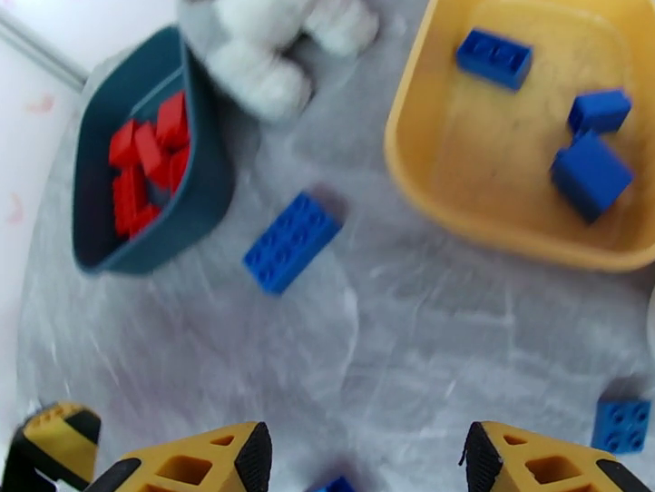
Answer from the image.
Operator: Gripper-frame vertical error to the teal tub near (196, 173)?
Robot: The TCP, moving up or down in the gripper's frame to center on the teal tub near (196, 173), needs to go 2.4 centimetres up.
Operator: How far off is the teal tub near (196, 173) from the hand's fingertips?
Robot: The fingertips are 20.8 centimetres from the teal tub near (196, 173).
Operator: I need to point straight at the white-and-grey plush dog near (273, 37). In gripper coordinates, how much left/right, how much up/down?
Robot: The in-plane displacement from the gripper axis to the white-and-grey plush dog near (273, 37) amounts to 6.8 centimetres to the left and 11.3 centimetres up.
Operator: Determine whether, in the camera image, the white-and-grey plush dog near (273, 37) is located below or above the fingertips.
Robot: The white-and-grey plush dog near (273, 37) appears above the fingertips in the camera image.
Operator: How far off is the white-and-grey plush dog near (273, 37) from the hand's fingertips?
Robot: The fingertips are 26.2 centimetres from the white-and-grey plush dog near (273, 37).
